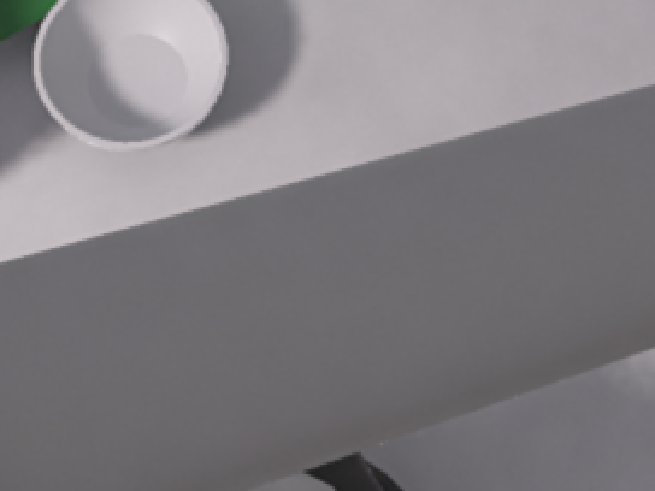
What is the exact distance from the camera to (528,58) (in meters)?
1.097

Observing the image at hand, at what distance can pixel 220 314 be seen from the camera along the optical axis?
499mm

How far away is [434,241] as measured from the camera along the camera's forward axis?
524mm

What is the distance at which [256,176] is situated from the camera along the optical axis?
1084 mm

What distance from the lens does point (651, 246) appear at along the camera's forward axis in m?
0.547
